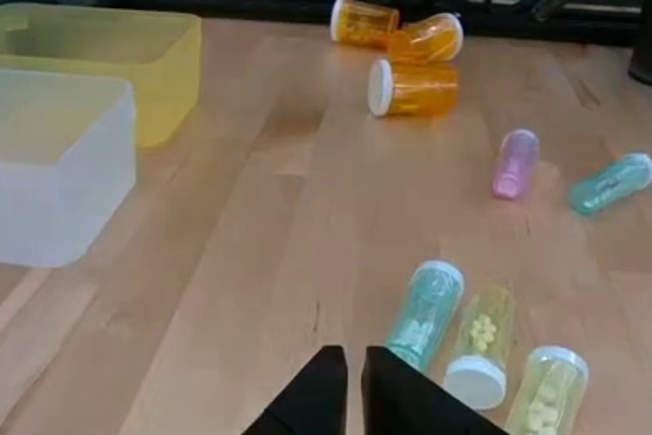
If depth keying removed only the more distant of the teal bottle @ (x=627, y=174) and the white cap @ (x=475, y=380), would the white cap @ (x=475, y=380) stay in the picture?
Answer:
Yes
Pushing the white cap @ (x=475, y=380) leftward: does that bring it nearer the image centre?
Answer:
Yes
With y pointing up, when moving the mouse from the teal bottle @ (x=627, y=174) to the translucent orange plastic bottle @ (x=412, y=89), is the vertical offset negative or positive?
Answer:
Positive
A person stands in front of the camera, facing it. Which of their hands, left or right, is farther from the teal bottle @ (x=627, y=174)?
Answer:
Right
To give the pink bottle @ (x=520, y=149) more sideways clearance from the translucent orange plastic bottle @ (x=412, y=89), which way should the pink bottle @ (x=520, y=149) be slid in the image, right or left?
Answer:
Right
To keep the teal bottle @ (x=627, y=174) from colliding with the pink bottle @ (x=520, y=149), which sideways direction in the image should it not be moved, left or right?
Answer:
Left
